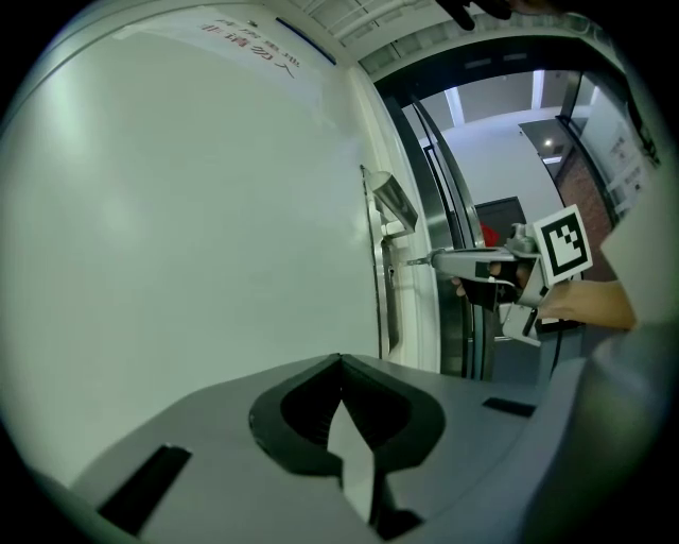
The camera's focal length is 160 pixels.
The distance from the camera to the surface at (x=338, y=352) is 14.9 centimetres.
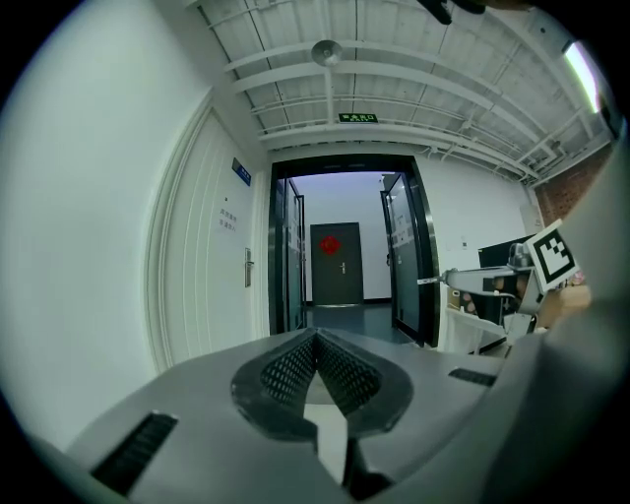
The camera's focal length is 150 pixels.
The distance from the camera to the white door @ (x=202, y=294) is 70.8 centimetres.
